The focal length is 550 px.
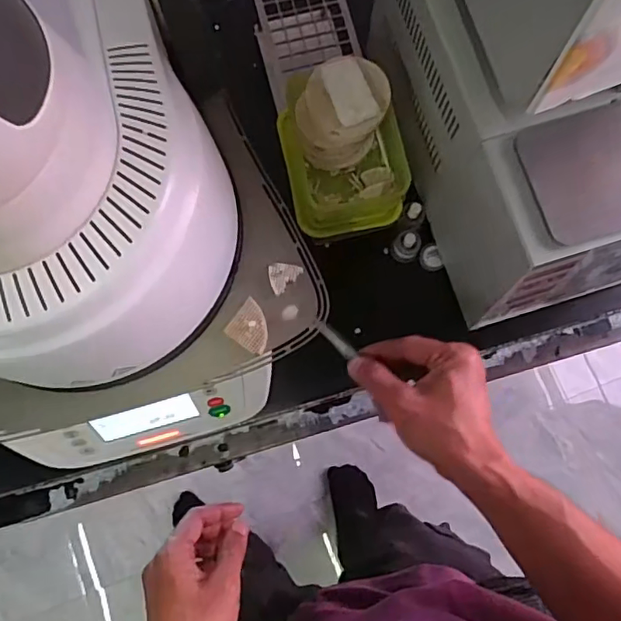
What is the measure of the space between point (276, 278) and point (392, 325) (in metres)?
0.190

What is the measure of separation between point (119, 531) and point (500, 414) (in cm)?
92.8

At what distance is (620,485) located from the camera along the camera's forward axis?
1290 mm

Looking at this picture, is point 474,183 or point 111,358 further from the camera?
point 474,183

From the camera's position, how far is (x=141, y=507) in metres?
1.264

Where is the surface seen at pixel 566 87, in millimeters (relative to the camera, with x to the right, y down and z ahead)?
(166, -145, 358)

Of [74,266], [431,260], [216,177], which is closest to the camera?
[74,266]

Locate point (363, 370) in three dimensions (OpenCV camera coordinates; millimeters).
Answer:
(42, 48, 437)

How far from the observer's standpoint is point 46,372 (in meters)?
0.415

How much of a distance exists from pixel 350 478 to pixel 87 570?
63.6 cm

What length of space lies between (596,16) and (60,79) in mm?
286

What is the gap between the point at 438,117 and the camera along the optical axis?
0.510 m

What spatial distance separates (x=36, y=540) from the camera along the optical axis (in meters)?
1.271

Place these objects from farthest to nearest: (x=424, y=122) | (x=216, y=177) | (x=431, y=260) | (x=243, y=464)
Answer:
(x=243, y=464), (x=431, y=260), (x=424, y=122), (x=216, y=177)

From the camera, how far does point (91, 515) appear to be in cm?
125.9

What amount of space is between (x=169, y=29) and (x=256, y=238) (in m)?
0.183

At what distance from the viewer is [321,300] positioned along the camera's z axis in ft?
1.587

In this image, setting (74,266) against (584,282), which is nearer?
(74,266)

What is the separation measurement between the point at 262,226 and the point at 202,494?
3.077ft

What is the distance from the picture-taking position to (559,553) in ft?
1.189

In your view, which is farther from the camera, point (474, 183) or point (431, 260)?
point (431, 260)

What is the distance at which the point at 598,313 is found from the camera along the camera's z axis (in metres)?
0.630

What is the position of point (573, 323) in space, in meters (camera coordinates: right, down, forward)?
(0.303, 0.015, 0.636)
